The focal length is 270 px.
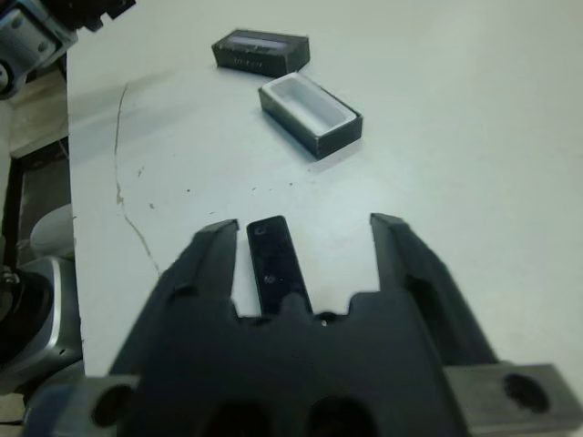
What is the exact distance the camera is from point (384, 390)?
45 millimetres

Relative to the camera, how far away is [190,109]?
0.305 meters

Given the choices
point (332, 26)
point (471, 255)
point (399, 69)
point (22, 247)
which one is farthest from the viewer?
point (22, 247)

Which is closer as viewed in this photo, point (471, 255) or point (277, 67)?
point (471, 255)

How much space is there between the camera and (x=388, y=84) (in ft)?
0.956

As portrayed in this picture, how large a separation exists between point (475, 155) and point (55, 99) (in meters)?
2.200

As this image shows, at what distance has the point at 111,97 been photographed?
1.119ft

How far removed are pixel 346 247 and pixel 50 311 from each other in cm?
29.8

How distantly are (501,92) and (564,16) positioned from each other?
0.241 m

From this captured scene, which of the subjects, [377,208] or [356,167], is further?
[356,167]

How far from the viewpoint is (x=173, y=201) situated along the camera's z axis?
0.226 metres

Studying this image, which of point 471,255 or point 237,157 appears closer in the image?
point 471,255

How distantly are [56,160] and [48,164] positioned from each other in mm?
40

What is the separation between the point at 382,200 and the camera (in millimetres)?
204

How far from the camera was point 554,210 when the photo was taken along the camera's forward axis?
0.183 metres

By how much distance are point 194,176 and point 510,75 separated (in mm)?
336

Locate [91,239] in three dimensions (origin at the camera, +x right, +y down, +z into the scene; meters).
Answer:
(-0.165, 0.005, 0.212)

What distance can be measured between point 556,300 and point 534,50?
1.033 feet

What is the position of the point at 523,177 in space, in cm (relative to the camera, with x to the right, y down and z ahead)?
(16.8, -4.2, 20.2)

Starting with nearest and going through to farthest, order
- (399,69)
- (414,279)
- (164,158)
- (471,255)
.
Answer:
(414,279)
(471,255)
(164,158)
(399,69)

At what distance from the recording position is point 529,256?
0.550 feet

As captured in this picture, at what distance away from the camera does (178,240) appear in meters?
0.203

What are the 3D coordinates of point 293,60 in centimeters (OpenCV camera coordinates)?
(-0.8, -20.1, 31.3)
